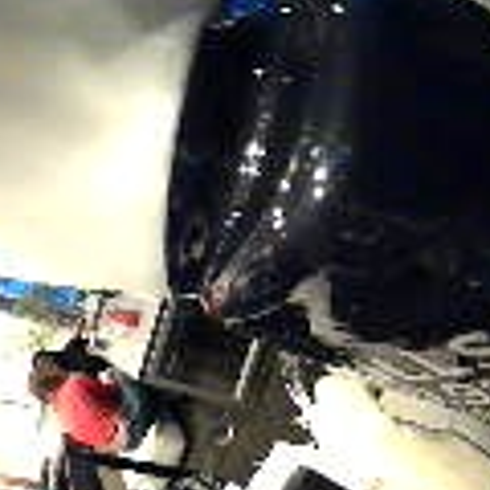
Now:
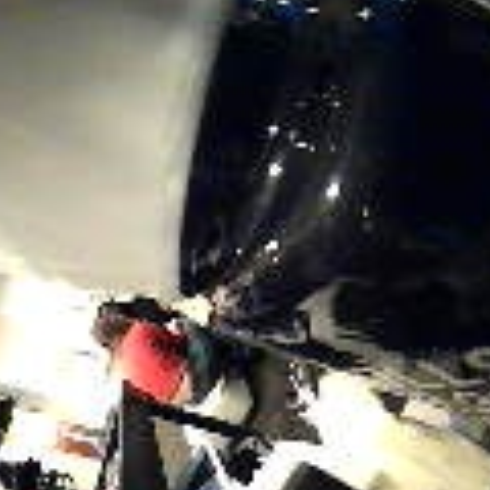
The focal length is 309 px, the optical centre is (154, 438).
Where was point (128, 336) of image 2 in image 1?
[62, 386]
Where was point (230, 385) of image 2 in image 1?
[164, 429]
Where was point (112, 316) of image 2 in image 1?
[46, 365]
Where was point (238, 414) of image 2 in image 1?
[173, 456]
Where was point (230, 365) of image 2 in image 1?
[163, 409]
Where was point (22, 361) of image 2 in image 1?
out of view
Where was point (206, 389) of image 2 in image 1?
[140, 435]
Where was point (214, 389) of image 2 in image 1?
[148, 434]
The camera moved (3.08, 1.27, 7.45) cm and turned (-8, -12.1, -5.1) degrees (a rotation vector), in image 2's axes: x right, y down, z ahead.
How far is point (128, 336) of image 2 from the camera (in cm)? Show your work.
Same point in image 1: (62, 386)
Lens distortion: small
With the camera's turn undone = (62, 386) rotated by (8, 12.1, 5.1) degrees = (135, 338)
Disparity in x = 135 - 128 = 7 px, too small to triangulate
Depth ≈ 175.3 cm
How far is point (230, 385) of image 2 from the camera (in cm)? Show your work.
Same point in image 1: (164, 429)
Lens distortion: small
With the camera's turn undone = (164, 429) rotated by (8, 12.1, 5.1) degrees = (234, 388)
Disparity in x = 234 - 230 = 4 px, too small to triangulate
Depth ≈ 181.2 cm
